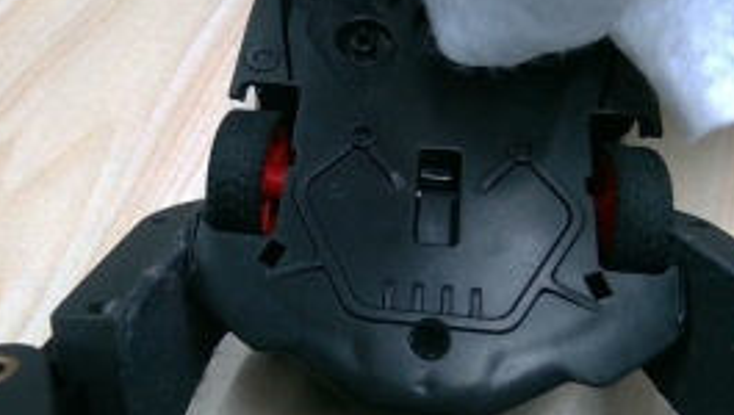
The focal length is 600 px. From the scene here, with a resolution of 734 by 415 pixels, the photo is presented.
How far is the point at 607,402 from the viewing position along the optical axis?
99mm

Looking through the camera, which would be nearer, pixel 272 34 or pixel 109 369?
pixel 109 369

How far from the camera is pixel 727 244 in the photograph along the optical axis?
0.244 ft

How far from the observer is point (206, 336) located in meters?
0.08

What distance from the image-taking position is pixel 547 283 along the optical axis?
7.0 centimetres

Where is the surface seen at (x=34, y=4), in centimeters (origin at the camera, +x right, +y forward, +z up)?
(-9.3, 16.5, 5.7)

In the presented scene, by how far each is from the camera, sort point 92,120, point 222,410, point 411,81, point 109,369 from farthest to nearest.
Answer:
1. point 92,120
2. point 222,410
3. point 411,81
4. point 109,369

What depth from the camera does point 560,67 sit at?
8.2 centimetres

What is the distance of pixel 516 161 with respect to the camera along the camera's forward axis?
0.253 ft

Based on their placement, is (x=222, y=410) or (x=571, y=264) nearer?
(x=571, y=264)

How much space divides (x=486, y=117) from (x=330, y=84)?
0.070 feet

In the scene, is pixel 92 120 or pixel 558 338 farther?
pixel 92 120

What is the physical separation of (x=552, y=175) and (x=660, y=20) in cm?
2.6

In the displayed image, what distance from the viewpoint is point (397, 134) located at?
0.257 ft

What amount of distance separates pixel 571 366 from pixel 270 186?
4.2 centimetres

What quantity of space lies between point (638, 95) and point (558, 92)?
0.44 inches

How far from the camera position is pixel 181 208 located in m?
0.09

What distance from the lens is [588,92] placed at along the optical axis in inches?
3.20

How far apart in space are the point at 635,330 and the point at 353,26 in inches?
2.15

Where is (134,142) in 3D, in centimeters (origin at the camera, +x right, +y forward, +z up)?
(-5.3, 13.7, 1.5)

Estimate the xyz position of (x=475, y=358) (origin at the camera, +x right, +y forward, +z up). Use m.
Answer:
(0.012, 0.066, -0.017)

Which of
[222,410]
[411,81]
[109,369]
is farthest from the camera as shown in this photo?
[222,410]

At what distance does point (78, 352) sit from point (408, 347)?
0.03 metres
